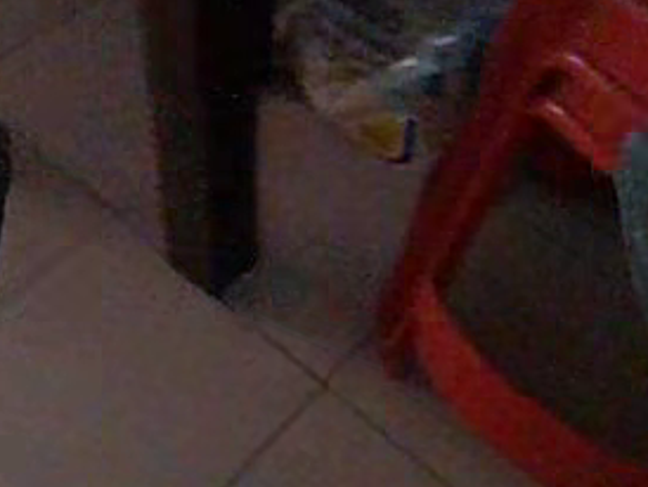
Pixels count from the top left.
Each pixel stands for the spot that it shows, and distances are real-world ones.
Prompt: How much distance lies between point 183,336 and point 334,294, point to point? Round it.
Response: 6 inches

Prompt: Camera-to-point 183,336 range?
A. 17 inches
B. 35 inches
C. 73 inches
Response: B. 35 inches

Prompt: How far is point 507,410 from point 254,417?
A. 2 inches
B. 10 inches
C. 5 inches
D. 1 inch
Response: B. 10 inches

